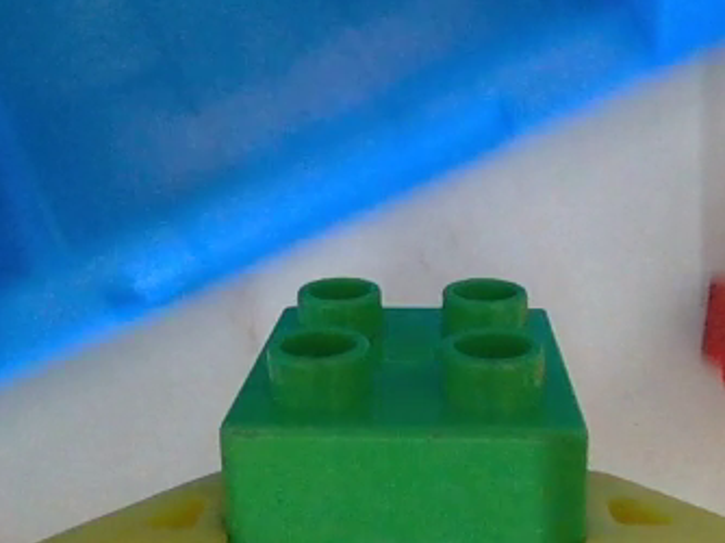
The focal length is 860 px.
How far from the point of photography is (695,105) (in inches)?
7.60

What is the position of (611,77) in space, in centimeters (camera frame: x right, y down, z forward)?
(4.2, -3.3, 14.0)

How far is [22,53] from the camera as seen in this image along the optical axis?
0.649 ft

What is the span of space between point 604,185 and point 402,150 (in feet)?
0.237

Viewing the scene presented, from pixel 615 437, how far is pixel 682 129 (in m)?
0.074

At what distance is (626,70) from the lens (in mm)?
140

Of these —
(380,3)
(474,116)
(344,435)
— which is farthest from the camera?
(380,3)

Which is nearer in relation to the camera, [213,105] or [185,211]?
[185,211]

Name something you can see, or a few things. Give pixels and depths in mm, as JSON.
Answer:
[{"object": "green lego", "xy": [402, 531], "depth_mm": 73}]

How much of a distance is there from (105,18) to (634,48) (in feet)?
0.401

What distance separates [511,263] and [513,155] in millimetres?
25

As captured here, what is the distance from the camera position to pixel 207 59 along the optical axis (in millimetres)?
196

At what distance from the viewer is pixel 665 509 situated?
82 millimetres

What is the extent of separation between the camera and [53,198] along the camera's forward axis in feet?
0.651

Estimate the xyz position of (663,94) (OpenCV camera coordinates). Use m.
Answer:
(0.070, -0.041, 0.193)

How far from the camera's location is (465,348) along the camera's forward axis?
0.268ft

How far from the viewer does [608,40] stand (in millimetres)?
139

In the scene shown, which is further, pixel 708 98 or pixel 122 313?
pixel 708 98
